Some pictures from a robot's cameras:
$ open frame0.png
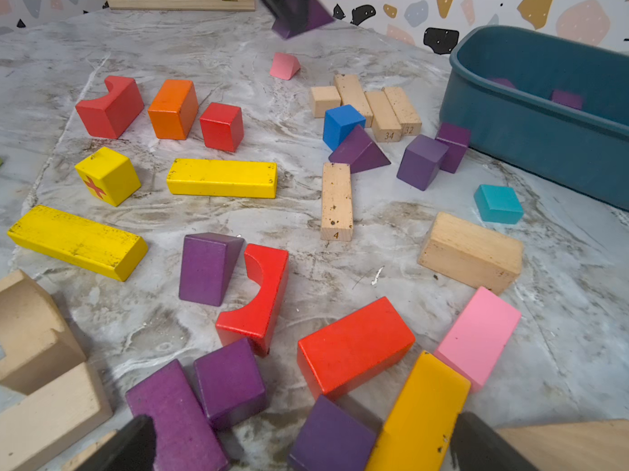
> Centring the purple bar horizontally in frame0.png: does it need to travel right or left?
right
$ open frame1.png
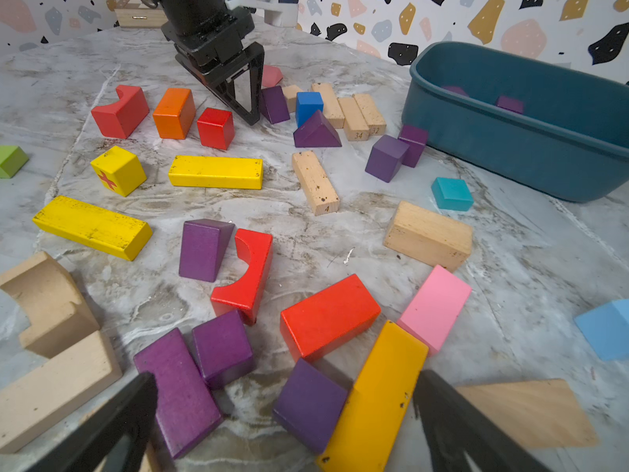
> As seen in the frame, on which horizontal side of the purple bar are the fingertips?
left
